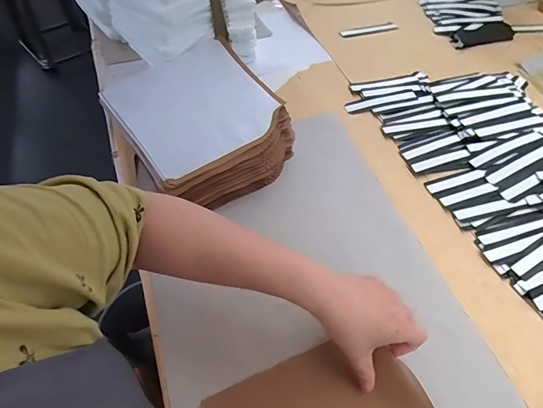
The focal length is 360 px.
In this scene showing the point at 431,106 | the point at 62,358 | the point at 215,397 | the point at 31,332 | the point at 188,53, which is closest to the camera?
the point at 31,332

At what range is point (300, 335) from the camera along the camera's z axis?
16.77 inches

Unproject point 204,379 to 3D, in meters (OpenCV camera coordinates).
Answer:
(-0.074, 0.191, 0.398)

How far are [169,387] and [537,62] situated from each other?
928 millimetres

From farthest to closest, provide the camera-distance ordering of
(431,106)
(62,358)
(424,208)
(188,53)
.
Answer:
(431,106), (188,53), (424,208), (62,358)

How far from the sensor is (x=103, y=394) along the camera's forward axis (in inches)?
10.55

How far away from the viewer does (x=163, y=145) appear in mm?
554

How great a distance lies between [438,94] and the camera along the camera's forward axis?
703mm

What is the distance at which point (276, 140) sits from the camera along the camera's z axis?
1.758 feet

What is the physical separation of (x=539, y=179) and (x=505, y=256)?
0.17m

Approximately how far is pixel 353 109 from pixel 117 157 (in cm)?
43.1

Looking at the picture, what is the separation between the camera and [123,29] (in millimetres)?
679

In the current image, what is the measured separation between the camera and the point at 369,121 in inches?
26.29

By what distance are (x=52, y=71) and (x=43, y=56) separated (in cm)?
12.0

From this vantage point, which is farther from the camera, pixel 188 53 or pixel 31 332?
pixel 188 53

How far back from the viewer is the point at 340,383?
15.75 inches

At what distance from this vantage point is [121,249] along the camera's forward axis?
1.052 ft

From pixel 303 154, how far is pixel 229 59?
201mm

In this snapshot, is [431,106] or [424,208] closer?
[424,208]

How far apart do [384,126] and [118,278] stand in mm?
517

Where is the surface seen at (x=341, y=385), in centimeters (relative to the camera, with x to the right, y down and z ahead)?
(7.6, 19.9, 39.9)

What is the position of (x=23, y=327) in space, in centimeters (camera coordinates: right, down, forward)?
(-14.8, 7.4, 21.8)

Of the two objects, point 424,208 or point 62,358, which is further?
point 424,208
